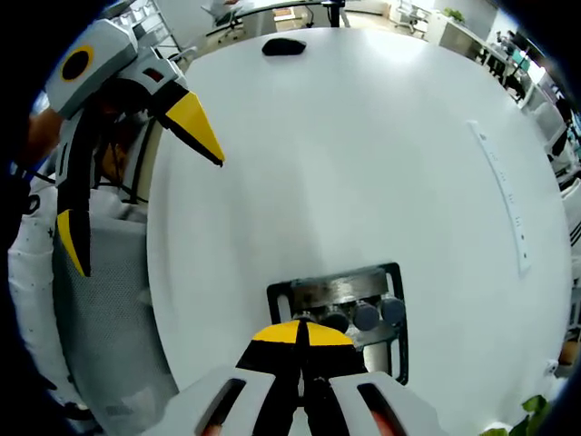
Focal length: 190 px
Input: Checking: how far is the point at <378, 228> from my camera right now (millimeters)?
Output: 192 millimeters
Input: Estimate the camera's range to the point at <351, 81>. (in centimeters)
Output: 24.1 centimeters
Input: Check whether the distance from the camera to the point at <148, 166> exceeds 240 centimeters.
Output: no
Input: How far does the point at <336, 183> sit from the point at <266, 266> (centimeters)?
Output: 11.7 centimeters
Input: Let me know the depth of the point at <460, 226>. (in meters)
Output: 0.182 meters
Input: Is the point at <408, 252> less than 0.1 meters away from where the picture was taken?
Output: no
